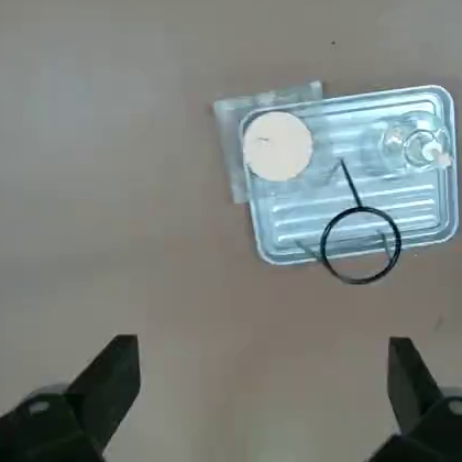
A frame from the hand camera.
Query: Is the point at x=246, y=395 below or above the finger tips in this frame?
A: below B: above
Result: A: below
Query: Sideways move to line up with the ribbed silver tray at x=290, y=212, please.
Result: right by 4mm
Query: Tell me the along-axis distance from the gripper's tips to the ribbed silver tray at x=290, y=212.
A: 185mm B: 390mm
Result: B: 390mm
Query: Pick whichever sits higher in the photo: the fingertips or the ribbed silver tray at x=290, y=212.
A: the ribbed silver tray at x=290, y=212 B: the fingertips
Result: A: the ribbed silver tray at x=290, y=212
